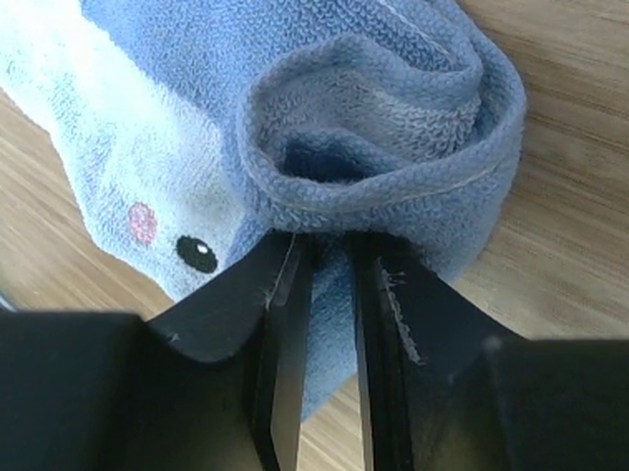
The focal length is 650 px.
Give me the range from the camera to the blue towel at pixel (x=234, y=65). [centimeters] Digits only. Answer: 14.6
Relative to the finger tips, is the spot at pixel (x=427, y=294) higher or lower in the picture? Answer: lower
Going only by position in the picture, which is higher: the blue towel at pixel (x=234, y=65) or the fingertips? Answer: the blue towel at pixel (x=234, y=65)
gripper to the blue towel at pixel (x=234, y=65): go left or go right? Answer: left
